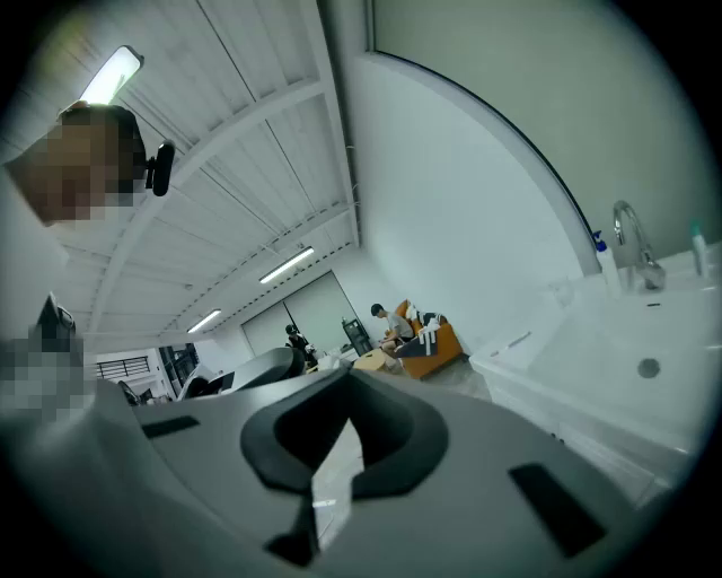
<question>Depth order question: does the spot at (463, 142) come after the spot at (304, 211) going away from the camera?</question>
<answer>Nope.</answer>
<question>Does the spot at (498, 261) or the spot at (388, 321) sit farther from the camera?</question>
<answer>It's the spot at (388, 321).</answer>
<question>Which has more distance from the camera: the spot at (200, 237) or the spot at (354, 225)?</question>
<answer>The spot at (354, 225) sits farther back.</answer>
<question>Looking at this photo, what's the depth of the spot at (367, 268)?</question>
<answer>Roughly 4.03 m.</answer>
<question>Please give distance of the spot at (367, 268) from the spot at (304, 211).</question>
<answer>About 2.10 m, straight-line.</answer>
